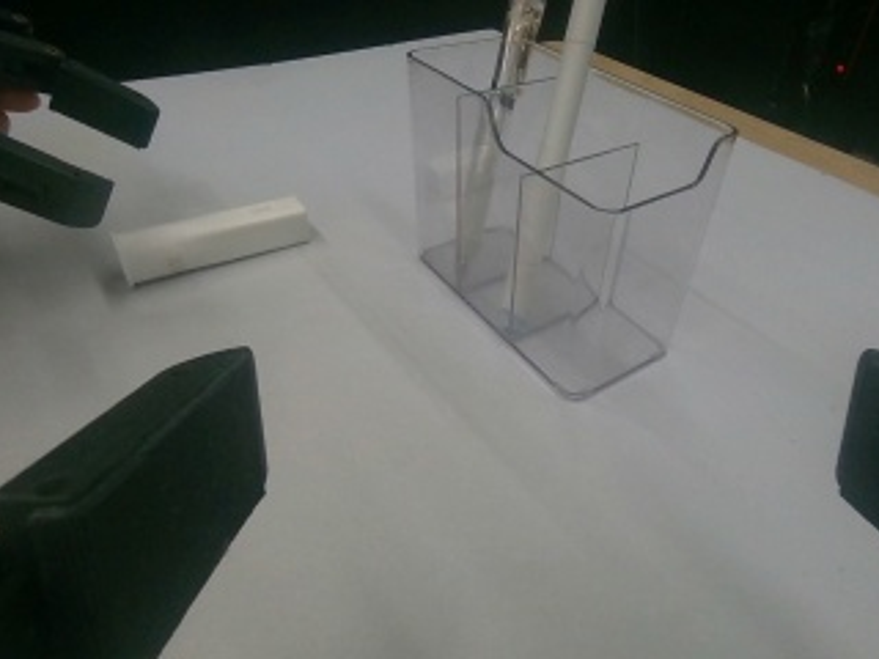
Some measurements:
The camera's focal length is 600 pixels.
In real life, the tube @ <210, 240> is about three inches long.
